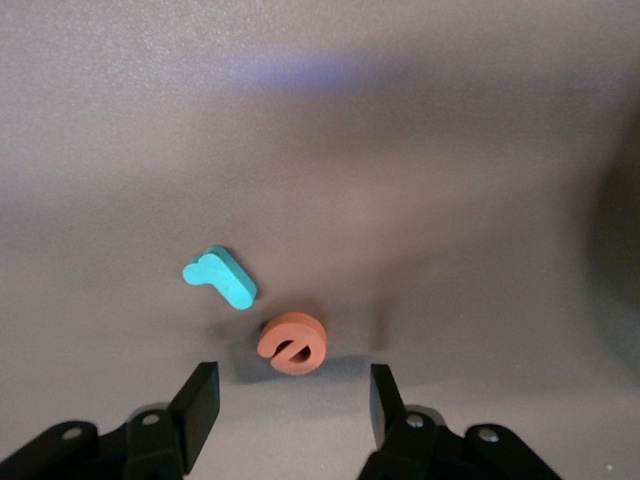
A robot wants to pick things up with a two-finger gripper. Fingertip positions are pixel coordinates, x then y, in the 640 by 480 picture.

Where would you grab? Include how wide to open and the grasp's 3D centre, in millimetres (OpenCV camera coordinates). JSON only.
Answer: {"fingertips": [[207, 308], [247, 230]], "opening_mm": 38, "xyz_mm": [-36, 11, 145]}

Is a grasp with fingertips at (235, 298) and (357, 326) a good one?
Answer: No

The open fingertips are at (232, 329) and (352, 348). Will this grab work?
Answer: Yes

